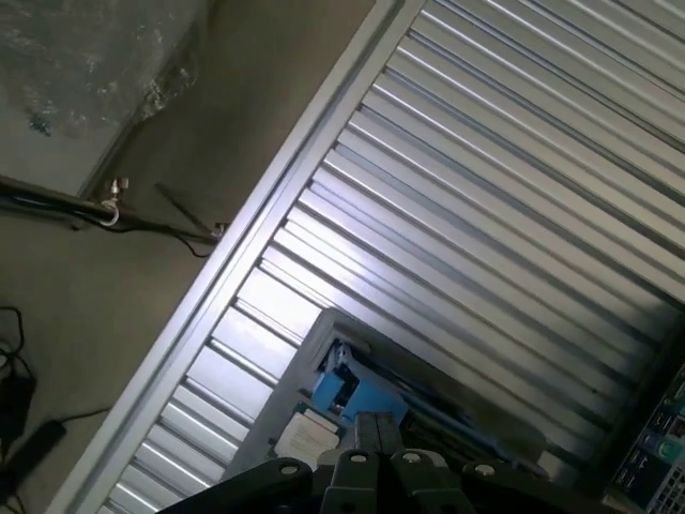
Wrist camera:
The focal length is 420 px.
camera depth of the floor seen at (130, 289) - 47.1 in
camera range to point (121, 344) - 46.7 in
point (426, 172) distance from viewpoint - 14.3 in
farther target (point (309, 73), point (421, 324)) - Point (309, 73)
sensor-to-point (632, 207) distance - 14.1 in
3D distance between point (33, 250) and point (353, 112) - 48.7 in
